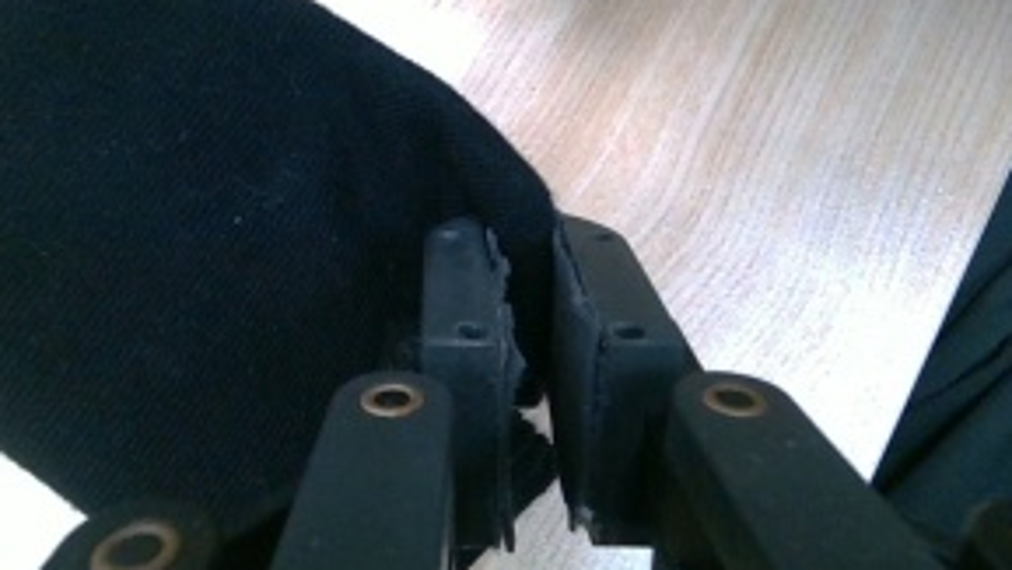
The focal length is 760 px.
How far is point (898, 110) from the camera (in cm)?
14.5
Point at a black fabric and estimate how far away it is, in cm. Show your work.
Location: (138, 176)
Endpoints: (25, 468), (349, 29)
Span in the image = √((349 − 25)² + (468 − 29)²) = 546 px
Actual span ≈ 6.1 cm
Depth = focal length × actual span ÷ span in the image = 760 × 6.1 ÷ 546 = 8.5 cm
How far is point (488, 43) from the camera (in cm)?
14.4
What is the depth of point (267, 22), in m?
0.088
